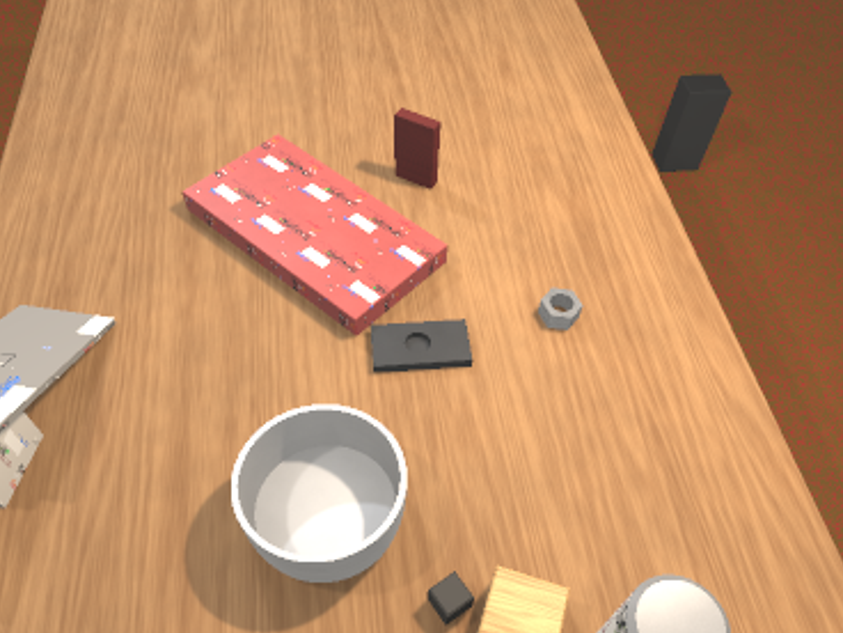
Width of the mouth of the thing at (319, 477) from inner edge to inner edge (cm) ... 10.8
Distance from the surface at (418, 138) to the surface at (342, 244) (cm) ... 13.2
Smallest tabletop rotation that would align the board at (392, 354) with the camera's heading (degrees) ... 82
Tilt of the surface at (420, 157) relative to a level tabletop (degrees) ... 89
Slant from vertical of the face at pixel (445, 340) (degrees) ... 90
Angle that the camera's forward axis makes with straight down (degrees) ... 39
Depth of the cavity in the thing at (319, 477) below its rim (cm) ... 4.7
